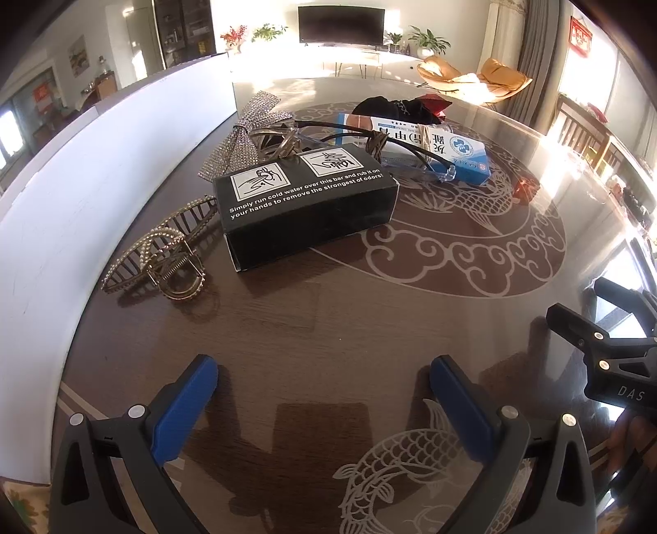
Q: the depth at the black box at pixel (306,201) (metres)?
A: about 0.119 metres
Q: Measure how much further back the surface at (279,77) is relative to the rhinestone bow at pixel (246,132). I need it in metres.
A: about 0.271 metres
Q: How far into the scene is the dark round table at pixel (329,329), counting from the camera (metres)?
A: about 0.123 metres
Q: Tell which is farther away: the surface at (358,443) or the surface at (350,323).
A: the surface at (350,323)
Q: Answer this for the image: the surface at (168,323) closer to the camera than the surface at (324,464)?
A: no
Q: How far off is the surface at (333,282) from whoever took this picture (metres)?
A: about 0.137 metres
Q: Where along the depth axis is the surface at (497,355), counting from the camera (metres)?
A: about 0.111 metres
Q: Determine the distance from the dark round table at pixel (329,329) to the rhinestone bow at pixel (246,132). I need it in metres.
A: about 0.141 metres
